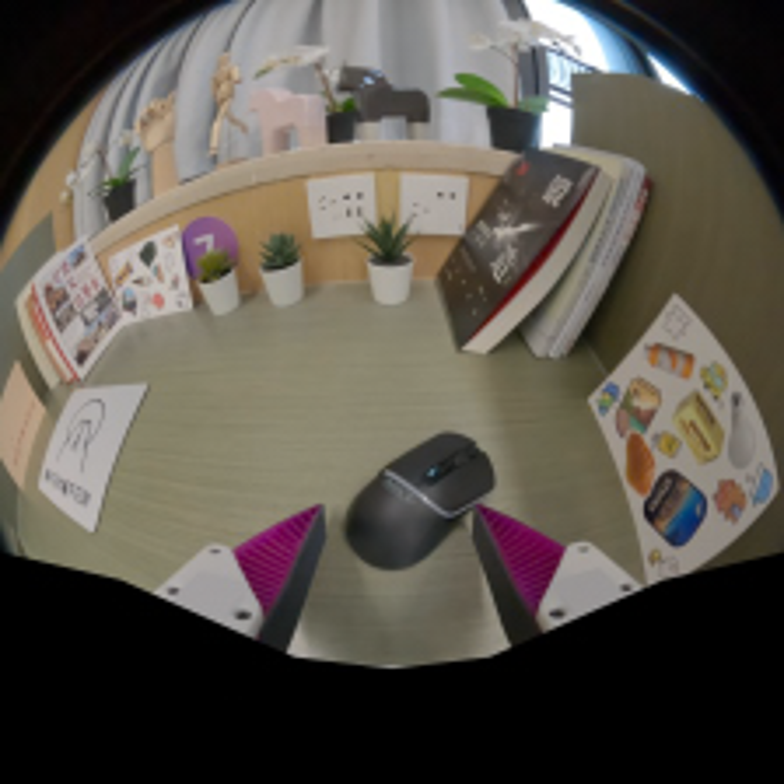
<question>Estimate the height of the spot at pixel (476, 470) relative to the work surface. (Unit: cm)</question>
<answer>around 2.2 centimetres</answer>
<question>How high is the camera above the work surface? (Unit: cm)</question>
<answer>around 20.3 centimetres</answer>
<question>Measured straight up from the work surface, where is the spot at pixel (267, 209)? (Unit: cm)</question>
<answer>around 12.7 centimetres</answer>
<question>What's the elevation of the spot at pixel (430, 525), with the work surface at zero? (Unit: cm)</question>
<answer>around 2.4 centimetres</answer>
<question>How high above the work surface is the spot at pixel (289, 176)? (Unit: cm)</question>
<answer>around 17.1 centimetres</answer>
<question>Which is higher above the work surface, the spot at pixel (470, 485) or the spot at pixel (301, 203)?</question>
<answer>the spot at pixel (301, 203)</answer>
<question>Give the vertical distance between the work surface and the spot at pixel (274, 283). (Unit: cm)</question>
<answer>around 3.9 centimetres</answer>
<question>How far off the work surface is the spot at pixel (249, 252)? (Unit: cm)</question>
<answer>around 6.7 centimetres</answer>
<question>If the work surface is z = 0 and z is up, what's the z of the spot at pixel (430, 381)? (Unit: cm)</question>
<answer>around 0.0 centimetres</answer>
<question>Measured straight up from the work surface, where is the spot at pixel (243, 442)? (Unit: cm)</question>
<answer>around 0.0 centimetres</answer>
